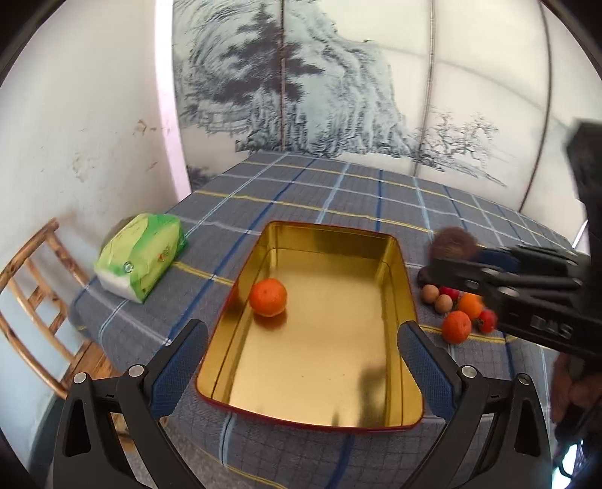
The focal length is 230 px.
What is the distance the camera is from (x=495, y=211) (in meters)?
0.51

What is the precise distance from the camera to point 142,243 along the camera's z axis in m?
0.25

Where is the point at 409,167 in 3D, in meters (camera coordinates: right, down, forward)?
(0.381, -0.309, 0.721)

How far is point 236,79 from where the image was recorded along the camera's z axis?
2.086 ft

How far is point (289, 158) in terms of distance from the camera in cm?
67.4

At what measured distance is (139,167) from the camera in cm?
75.8

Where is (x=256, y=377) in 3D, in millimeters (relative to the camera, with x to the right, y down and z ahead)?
(-43, 116, 194)

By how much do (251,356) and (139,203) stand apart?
0.95 meters

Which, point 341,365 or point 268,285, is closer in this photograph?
point 341,365

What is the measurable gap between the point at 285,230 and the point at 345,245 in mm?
85

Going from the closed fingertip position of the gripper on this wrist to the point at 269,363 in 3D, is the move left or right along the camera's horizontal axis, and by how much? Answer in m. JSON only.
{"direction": "left", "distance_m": 0.031}

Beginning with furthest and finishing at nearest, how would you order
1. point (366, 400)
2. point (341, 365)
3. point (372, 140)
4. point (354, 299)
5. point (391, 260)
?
point (372, 140) → point (391, 260) → point (354, 299) → point (341, 365) → point (366, 400)

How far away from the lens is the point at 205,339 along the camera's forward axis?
0.10 meters

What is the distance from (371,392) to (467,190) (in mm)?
813

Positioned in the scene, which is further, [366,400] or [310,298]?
[310,298]

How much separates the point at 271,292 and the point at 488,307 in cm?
19.3

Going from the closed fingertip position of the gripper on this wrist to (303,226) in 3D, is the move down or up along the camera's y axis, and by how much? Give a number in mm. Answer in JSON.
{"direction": "up", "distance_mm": 73}

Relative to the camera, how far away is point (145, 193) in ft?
2.72

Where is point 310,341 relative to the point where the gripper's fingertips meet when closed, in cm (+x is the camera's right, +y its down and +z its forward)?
(0.8, 5.4, 9.6)

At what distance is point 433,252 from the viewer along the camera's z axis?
14.5cm

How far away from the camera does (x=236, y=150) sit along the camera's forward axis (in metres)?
0.83

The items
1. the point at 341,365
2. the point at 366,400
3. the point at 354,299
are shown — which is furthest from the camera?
the point at 354,299

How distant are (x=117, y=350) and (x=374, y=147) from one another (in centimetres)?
85.2

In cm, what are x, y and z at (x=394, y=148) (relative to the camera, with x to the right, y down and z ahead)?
(31.9, -36.8, 69.4)

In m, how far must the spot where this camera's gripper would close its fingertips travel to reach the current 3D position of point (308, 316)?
0.13

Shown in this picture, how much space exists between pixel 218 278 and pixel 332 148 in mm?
652

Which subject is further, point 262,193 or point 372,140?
point 372,140
